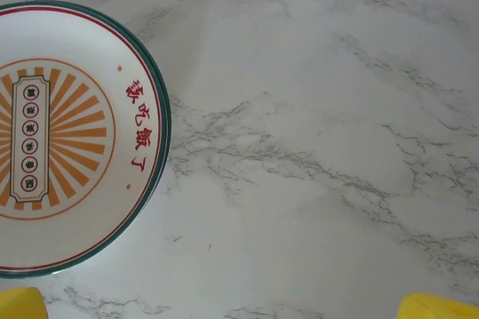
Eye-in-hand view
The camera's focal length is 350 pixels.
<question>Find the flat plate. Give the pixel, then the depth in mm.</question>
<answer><41, 137>, 259 mm</answer>
